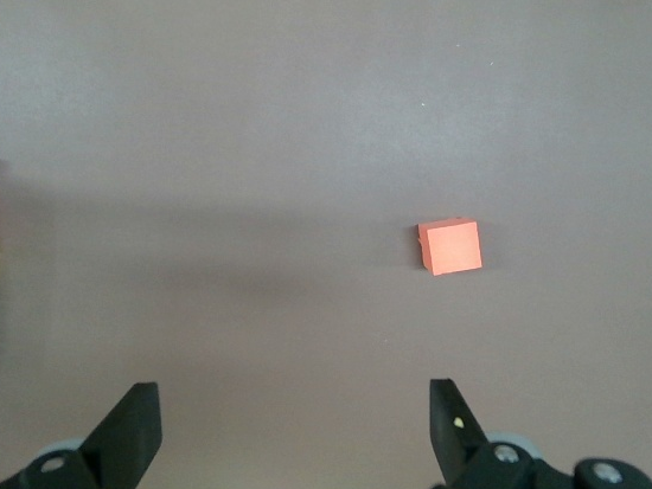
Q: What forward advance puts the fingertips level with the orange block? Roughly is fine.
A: About 40 centimetres
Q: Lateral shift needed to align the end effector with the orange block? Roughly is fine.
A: Right: 17 centimetres
